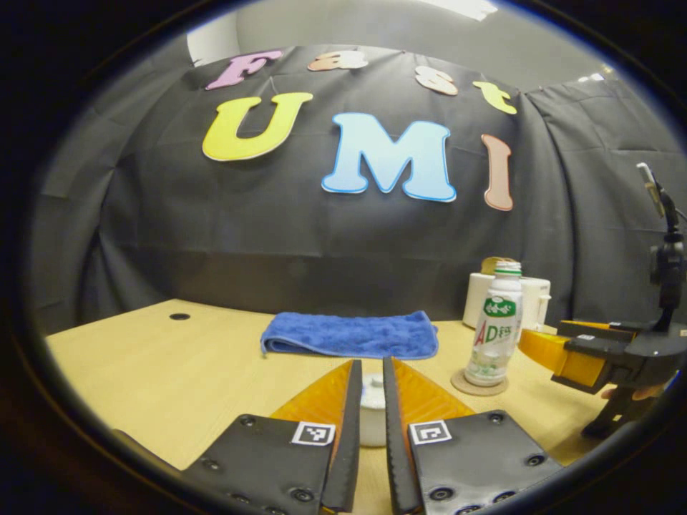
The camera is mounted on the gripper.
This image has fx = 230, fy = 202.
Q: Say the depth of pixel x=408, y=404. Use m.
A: 0.080 m
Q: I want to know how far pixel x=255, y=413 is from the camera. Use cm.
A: 20.5 cm
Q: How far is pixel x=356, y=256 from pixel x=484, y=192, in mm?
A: 495 mm
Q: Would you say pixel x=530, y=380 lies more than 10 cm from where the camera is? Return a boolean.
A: true
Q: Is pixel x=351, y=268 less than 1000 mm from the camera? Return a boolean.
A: true
